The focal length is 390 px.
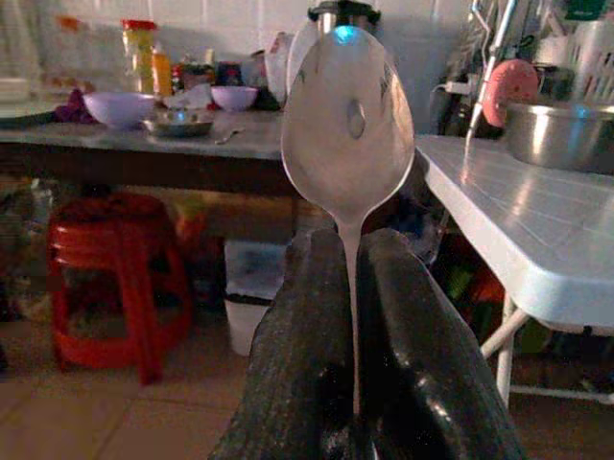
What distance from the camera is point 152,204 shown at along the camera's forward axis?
1072 mm

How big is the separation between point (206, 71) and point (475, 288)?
102.4 centimetres

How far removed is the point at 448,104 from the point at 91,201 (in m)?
1.060

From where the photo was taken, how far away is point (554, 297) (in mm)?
306

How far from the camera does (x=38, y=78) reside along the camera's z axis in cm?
132.5

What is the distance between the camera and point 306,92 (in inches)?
4.78

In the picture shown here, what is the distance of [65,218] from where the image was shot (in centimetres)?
97.8

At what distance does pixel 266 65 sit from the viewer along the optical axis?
1.211 meters

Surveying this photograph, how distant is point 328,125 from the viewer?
4.70 inches

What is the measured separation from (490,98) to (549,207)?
1.578 ft

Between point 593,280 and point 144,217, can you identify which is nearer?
point 593,280

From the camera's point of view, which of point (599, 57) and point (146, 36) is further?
point (146, 36)

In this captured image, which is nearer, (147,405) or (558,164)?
(558,164)

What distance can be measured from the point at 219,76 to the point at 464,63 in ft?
2.402

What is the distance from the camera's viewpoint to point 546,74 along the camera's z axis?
0.896 m

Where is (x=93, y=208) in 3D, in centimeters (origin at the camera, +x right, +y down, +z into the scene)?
(-55.8, -4.0, 102.2)

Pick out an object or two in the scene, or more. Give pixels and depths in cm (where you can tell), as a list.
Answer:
- big steel bowl (561, 133)
- spoon (347, 124): 11.8 cm

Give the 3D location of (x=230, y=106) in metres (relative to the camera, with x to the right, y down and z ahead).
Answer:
(-0.218, -0.345, 1.142)
